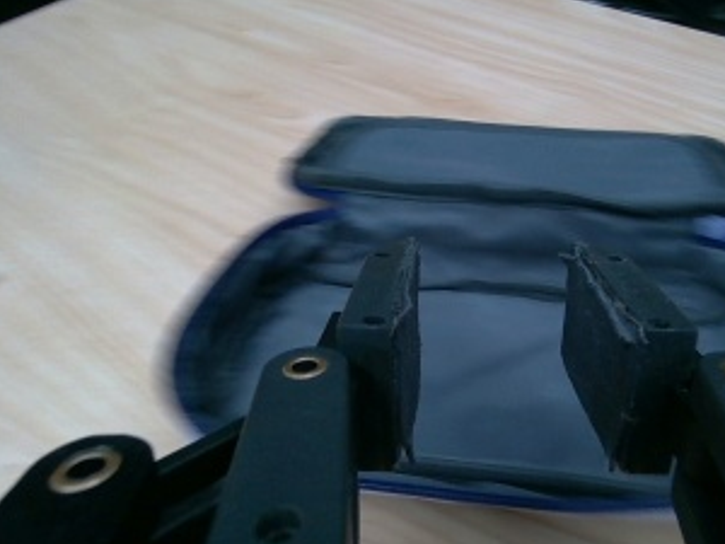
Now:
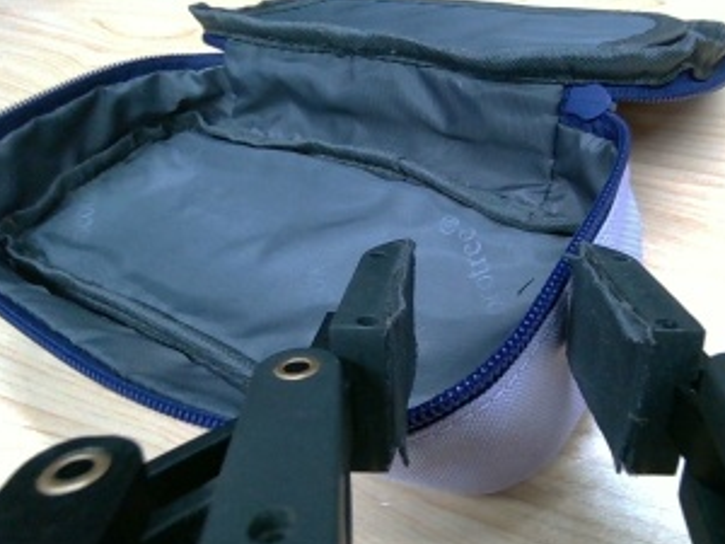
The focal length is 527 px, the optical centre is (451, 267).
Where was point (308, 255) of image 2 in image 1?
hidden
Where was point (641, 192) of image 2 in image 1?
hidden
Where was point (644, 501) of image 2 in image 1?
out of view
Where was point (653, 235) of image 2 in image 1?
hidden
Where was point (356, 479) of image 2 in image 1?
out of view
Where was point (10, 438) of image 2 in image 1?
hidden
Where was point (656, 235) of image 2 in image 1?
hidden
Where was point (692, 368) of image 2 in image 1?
on the gripper
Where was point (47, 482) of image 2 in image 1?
on the gripper
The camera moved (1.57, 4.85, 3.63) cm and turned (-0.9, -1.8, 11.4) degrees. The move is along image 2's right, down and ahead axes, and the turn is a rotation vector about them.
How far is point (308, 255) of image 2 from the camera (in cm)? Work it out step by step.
In image 1: hidden, so can't triangulate
Depth ~ 17.8 cm
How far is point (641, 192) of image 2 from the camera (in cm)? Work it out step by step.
In image 1: hidden, so can't triangulate
Depth ~ 17.7 cm
